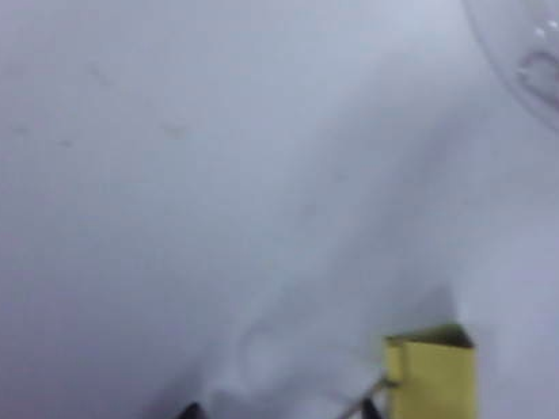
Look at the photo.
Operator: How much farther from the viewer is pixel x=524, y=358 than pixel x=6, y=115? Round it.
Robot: Roughly 3 cm
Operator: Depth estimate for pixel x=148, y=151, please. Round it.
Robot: Roughly 10 cm
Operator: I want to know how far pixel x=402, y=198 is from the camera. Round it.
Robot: Roughly 11 cm
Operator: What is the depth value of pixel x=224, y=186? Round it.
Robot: Roughly 10 cm
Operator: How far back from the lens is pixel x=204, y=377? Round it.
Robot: Roughly 11 cm
